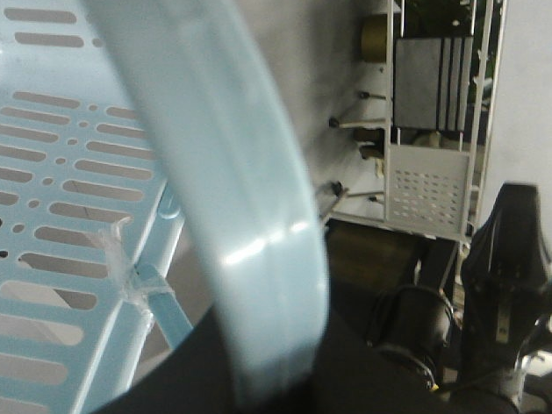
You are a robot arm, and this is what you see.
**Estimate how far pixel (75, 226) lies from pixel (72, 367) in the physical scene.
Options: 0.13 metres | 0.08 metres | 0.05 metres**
0.08 metres

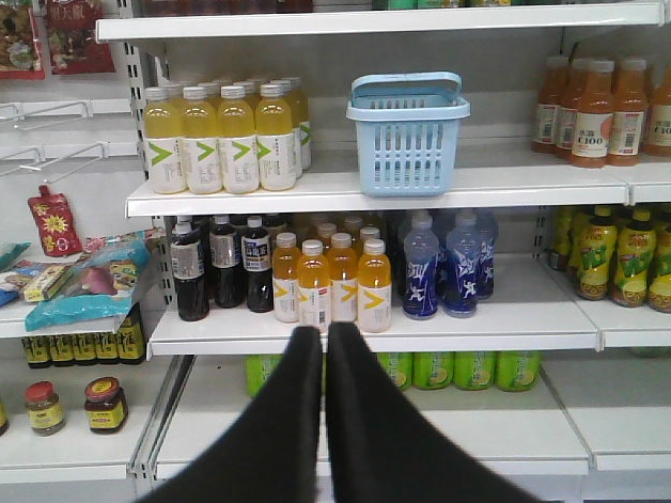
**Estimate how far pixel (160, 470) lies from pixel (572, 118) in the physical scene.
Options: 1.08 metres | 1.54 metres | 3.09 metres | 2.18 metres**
1.08 metres

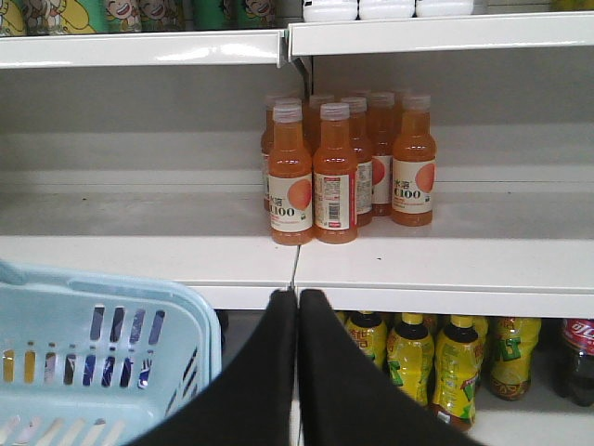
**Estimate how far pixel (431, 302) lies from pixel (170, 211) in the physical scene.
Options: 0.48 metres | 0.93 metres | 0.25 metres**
0.48 metres

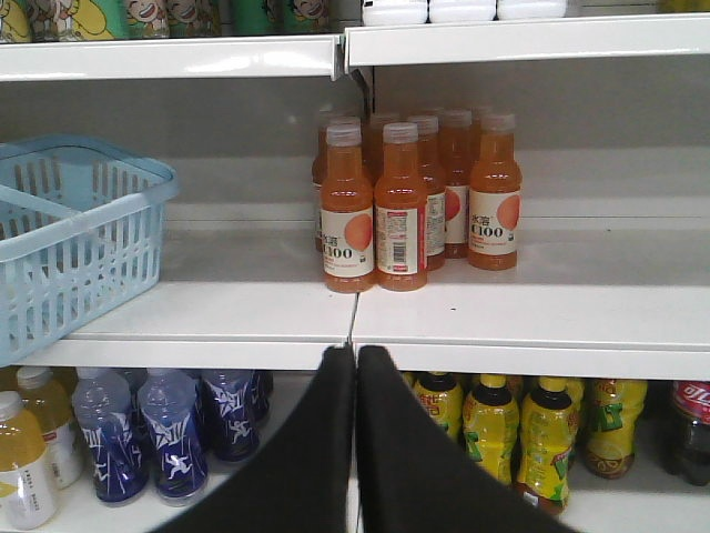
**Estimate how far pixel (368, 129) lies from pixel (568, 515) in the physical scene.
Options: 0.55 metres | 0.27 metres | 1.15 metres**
0.55 metres

